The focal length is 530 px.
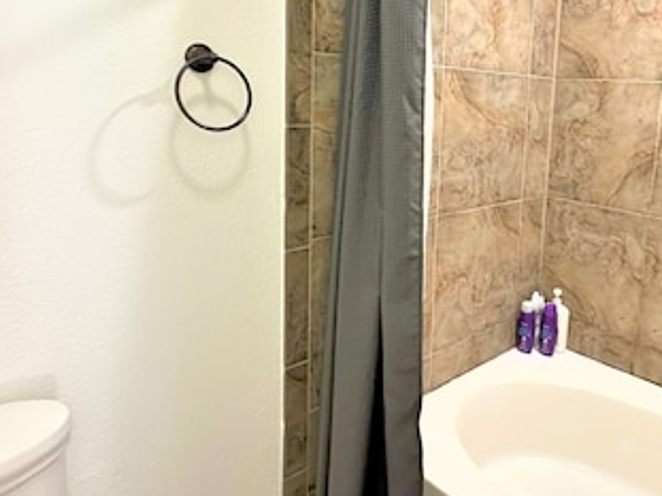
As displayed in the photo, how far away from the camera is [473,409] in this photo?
1765mm

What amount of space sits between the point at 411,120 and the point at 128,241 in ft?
2.02

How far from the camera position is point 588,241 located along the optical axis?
179 centimetres

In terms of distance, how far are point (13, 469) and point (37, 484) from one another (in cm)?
7

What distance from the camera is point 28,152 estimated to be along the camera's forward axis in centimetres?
103

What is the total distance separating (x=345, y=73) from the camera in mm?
1202

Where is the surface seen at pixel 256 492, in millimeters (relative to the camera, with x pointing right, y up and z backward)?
(-154, -595, -1520)

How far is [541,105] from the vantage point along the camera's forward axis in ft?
5.73

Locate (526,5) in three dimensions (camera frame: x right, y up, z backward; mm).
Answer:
(658, 821, -1583)

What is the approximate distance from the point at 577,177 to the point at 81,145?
1510mm

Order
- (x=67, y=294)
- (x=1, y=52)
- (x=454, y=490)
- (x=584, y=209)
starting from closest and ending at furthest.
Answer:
(x=1, y=52), (x=67, y=294), (x=454, y=490), (x=584, y=209)

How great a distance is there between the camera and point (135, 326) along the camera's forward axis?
123 centimetres

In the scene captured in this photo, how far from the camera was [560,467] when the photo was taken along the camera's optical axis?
1838mm

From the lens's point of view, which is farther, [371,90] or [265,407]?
[265,407]

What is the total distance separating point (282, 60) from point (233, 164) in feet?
0.86

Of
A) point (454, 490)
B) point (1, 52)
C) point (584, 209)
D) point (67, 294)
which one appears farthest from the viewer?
point (584, 209)

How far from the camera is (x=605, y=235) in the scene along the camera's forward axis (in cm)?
173

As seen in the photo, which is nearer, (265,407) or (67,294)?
(67,294)

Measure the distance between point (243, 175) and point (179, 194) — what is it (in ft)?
0.46

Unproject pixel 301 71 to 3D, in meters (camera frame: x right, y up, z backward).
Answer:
(-0.06, 0.42, -1.24)

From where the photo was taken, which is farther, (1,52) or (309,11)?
(309,11)

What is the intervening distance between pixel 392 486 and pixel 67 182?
0.99 meters

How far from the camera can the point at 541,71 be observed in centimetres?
170
